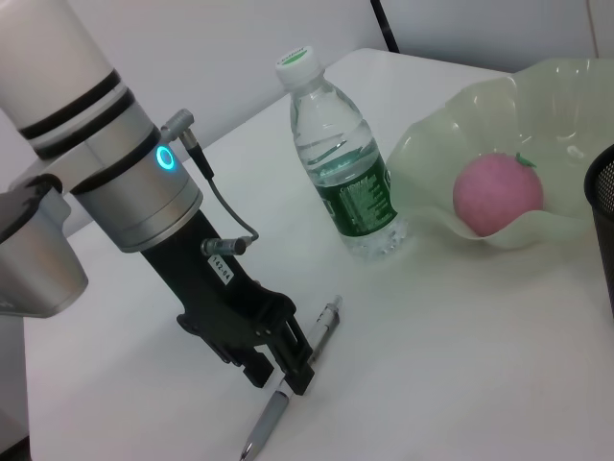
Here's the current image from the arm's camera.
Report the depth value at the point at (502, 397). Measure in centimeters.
Approx. 34.3 cm
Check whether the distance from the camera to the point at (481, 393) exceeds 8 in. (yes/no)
Yes
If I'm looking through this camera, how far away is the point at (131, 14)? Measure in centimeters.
Approx. 75.3 cm
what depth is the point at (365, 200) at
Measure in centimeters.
Approx. 45.3 cm
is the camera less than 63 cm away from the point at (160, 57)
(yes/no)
No
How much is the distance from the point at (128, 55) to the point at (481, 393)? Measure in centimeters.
Approx. 63.7 cm
